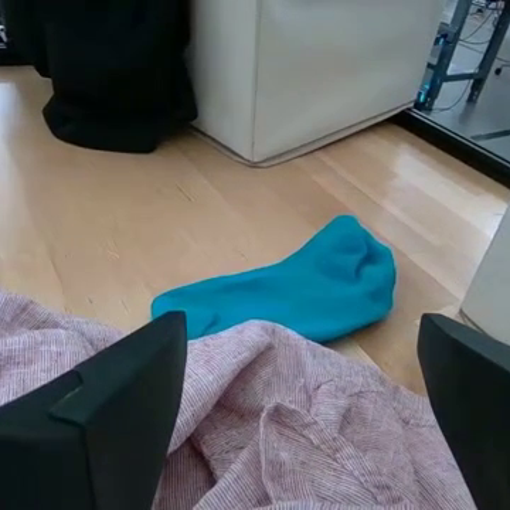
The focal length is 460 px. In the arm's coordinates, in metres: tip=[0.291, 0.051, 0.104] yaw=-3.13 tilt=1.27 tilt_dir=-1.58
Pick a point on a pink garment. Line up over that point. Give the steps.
Pink garment: pixel (302, 434)
Where the gripper would land: (283, 484)
Offset right in the image ~ 0.008 m
Offset up in the image ~ 0.020 m
Image right, in the arm's axes = (cos(yaw), sin(yaw)) = (cos(-3.13), sin(-3.13)) = (-1.000, -0.012)
Image up, in the arm's axes = (-sin(yaw), cos(yaw)) = (0.012, -1.000)
Move = offset right * image right + offset up * image up = 0.008 * (-1.000, -0.012) + 0.020 * (0.012, -1.000) = (-0.008, -0.020) m
Goal = tip + move = (0.291, 0.051) + (-0.008, -0.020) = (0.283, 0.031) m
Distance to move = sqrt((-0.008)**2 + (-0.020)**2) = 0.022 m
Lined up already (within 0.02 m)? 0.022 >= 0.02, so no
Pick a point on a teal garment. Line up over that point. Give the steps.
Teal garment: pixel (320, 292)
Where the gripper would land: (283, 484)
Offset right in the image ~ 0.032 m
Offset up in the image ~ 0.146 m
Image right, in the arm's axes = (cos(yaw), sin(yaw)) = (cos(-3.13), sin(-3.13)) = (-1.000, -0.012)
Image up, in the arm's axes = (-sin(yaw), cos(yaw)) = (0.012, -1.000)
Move = offset right * image right + offset up * image up = 0.032 * (-1.000, -0.012) + 0.146 * (0.012, -1.000) = (-0.030, -0.146) m
Goal = tip + move = (0.291, 0.051) + (-0.030, -0.146) = (0.261, -0.095) m
Distance to move = sqrt((-0.030)**2 + (-0.146)**2) = 0.149 m
Lined up already (within 0.02 m)? 0.149 >= 0.02, so no
